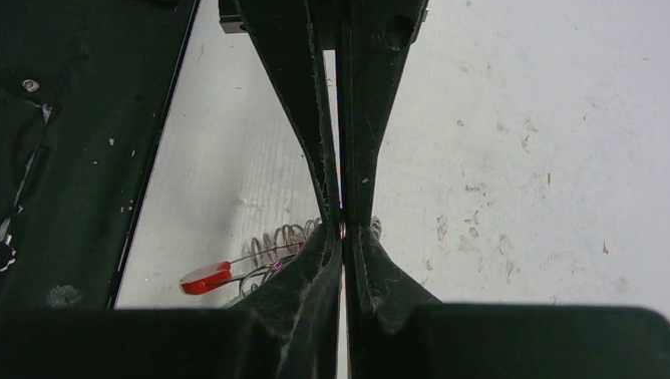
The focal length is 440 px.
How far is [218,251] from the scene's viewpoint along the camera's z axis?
0.967 ft

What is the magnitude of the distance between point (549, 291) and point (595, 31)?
329 mm

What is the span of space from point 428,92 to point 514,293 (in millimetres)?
192

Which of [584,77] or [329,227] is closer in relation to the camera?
[329,227]

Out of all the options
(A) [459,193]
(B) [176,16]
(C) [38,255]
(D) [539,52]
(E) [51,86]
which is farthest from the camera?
(D) [539,52]

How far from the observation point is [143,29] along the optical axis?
0.310m

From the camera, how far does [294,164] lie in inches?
12.91

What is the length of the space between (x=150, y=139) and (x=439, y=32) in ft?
0.918

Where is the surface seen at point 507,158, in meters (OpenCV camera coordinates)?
(0.163, -0.029, 0.405)

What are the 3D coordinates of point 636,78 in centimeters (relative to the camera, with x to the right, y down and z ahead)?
(37.0, -13.6, 51.3)

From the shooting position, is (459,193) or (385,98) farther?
(459,193)

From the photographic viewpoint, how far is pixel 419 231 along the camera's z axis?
0.353m

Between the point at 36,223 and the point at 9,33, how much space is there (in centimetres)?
12.3

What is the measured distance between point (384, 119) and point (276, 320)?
7.5cm

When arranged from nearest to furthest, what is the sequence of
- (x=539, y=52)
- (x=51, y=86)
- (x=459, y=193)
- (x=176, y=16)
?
(x=51, y=86)
(x=176, y=16)
(x=459, y=193)
(x=539, y=52)

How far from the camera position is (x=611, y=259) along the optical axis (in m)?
0.425

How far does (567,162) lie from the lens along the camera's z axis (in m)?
0.434

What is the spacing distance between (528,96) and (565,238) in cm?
14.6

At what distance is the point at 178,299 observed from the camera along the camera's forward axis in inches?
10.98

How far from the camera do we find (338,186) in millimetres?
144

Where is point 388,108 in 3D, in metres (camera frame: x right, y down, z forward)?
(0.016, -0.024, 0.127)

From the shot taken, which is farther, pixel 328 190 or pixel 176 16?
pixel 176 16

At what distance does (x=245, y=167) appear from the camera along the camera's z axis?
1.030 feet
